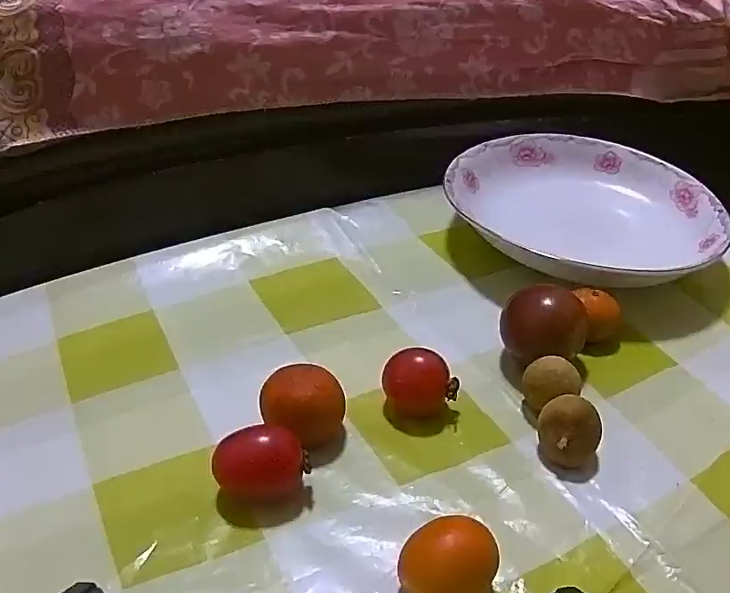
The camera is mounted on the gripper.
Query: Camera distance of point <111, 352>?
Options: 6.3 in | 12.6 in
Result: 12.6 in
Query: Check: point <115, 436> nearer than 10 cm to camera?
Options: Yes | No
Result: No
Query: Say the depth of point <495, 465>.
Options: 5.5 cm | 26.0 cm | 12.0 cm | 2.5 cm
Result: 26.0 cm
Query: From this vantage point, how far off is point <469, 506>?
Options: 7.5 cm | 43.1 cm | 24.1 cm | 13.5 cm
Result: 24.1 cm
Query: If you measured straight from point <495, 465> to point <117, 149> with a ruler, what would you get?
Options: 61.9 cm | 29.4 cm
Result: 29.4 cm
